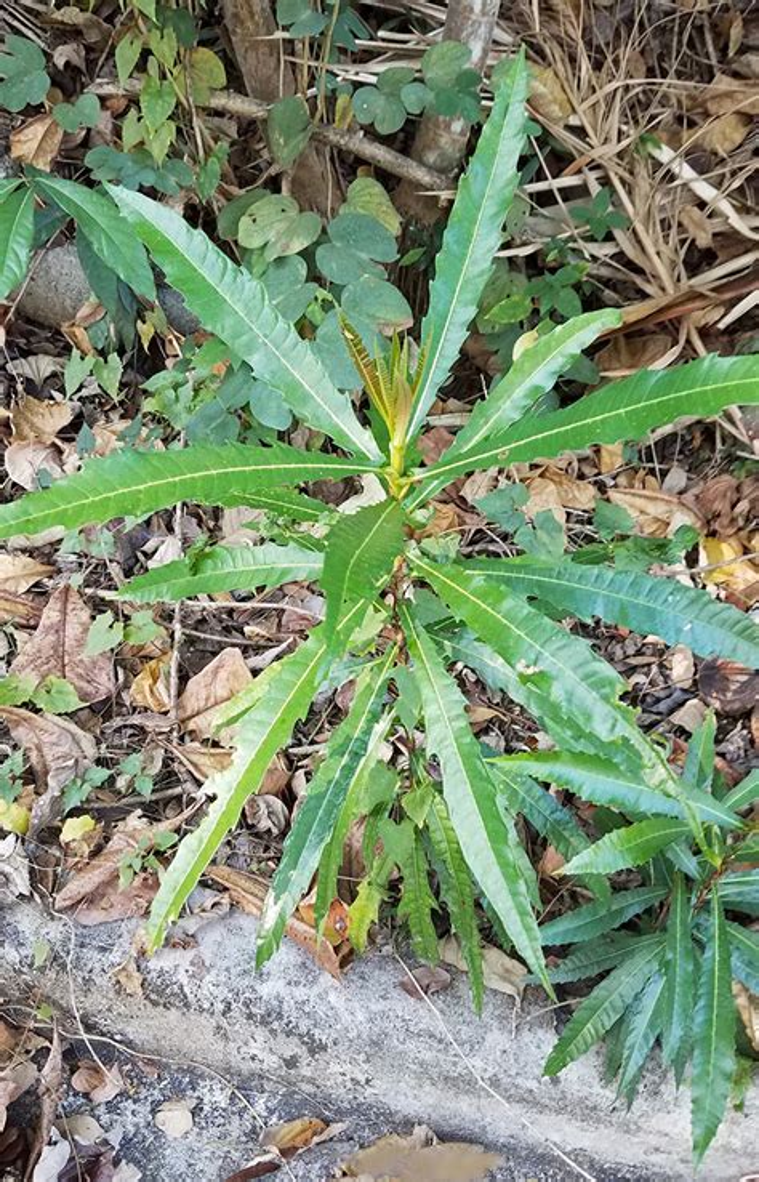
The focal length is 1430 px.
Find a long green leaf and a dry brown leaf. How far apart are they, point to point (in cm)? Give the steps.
Long green leaf: at (473, 237), depth ≈ 79.7 cm
Dry brown leaf: at (66, 649), depth ≈ 113.9 cm
Gap across the image ≈ 38.9 cm
Depth gap = 113.9 - 79.7 = 34.2 cm
Straight-line distance = √(gap across the image² + depth gap²) = √(38.9² + 34.2²) = 51.8 cm
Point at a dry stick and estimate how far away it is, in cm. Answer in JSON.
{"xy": [319, 133], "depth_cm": 117.2}
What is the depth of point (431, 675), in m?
0.812
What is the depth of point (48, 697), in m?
1.109
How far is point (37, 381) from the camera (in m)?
1.257
